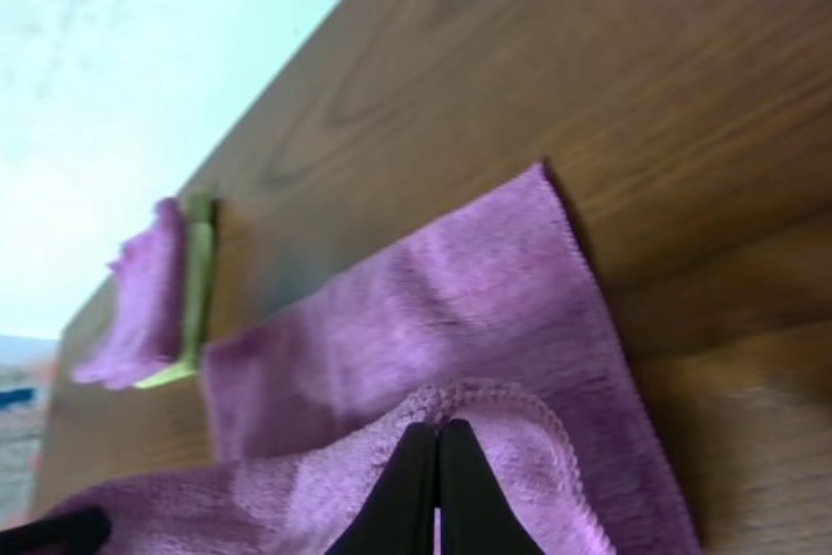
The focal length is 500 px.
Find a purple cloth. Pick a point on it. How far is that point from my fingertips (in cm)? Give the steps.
Where the fingertips would meet: pixel (432, 459), depth ~ 9.5 cm
Purple cloth: pixel (137, 349), depth ~ 40.5 cm
Ahead = object depth - fingertip depth = 40.5 - 9.5 = 31.0 cm
Right of the fingertips ~ -24.1 cm
Down from the fingertips ~ 2.5 cm
Distance = sqrt(ahead**2 + right**2 + down**2) = sqrt(31.0**2 + (-24.1)**2 + 2.5**2) = 39.3 cm
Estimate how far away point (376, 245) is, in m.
0.282
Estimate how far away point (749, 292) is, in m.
0.148
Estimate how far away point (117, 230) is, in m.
0.679
